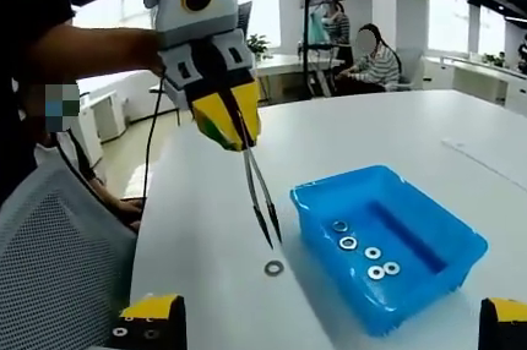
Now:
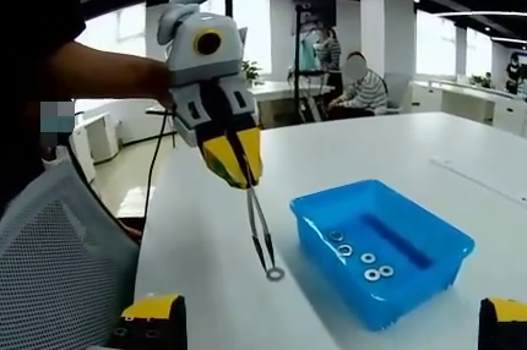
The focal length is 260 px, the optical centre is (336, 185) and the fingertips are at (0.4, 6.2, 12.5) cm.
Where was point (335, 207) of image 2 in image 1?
[339, 194]
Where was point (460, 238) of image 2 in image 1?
[472, 238]
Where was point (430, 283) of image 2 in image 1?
[437, 284]
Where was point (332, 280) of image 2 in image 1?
[334, 277]
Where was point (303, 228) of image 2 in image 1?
[304, 217]
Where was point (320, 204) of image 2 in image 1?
[324, 191]
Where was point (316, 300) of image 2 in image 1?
[316, 299]
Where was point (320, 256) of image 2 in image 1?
[322, 249]
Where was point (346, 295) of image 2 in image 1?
[348, 295]
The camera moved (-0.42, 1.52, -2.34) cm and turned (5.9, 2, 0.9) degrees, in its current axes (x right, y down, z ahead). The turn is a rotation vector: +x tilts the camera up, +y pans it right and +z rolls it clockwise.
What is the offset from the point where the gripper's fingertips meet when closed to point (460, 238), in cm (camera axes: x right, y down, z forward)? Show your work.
In image 1: (472, 238)
Lens distortion: large, but it mostly cancels out here
Without the rotation = (472, 238) rotated by (-5.9, -2, -0.9) degrees = (465, 263)
Shift in y = 263 - 238 = 25 px
Pixels from centre = 263 - 185 = 78 px
Depth = (focal length * move down - pixels from centre * move ahead) / shift = (260 * 1.52 - 78 * (-2.34)) / 25 = (395.2 - (-182.52)) / 25 = 577.72 / 25 = 23.1 cm
Right of the camera ≈ 12.1 cm
Down from the camera ≈ 5.2 cm
From the fingertips = (right, down, depth) - fingertips = (12.1, 5.2, 23.1) - (0.4, 6.2, 12.5) = (11.7, -1.0, 10.6) cm
Is that point where the fingertips would close? no
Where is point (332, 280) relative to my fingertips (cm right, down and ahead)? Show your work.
In image 1: (334, 277)
Lens distortion: small
Without the rotation = (334, 277) rotated by (-5.9, -2, -0.9) degrees = (326, 309)
Shift in y = 309 - 280 = 29 px
Pixels from centre = 309 - 185 = 124 px
Depth = (focal length * move down - pixels from centre * move ahead) / shift = (260 * 1.52 - 124 * (-2.34)) / 29 = (395.2 - (-290.16)) / 29 = 685.36 / 29 = 23.6 cm
Right of the camera ≈ -0.4 cm
Down from the camera ≈ 9.1 cm
From the fingertips = (right, down, depth) - fingertips = (-0.4, 9.1, 23.6) - (0.4, 6.2, 12.5) = (-0.8, 2.9, 11.1) cm
Is that point where the fingertips would close? no
